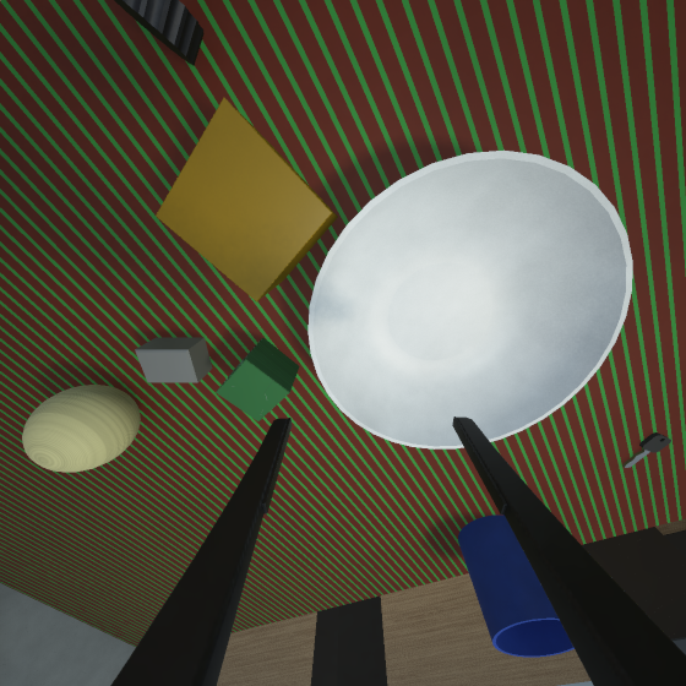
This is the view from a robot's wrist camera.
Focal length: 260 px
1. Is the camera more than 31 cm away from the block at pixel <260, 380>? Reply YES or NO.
NO
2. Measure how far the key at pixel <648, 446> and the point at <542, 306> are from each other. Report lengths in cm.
The distance is about 20.1 cm.
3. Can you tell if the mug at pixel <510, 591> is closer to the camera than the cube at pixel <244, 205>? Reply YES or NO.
NO
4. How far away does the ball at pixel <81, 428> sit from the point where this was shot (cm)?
It's roughly 18.2 cm from the lens.
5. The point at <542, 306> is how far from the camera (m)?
The point at <542, 306> sits about 0.175 m away.
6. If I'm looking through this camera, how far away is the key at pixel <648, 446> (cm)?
Roughly 23.8 cm from the viewpoint.
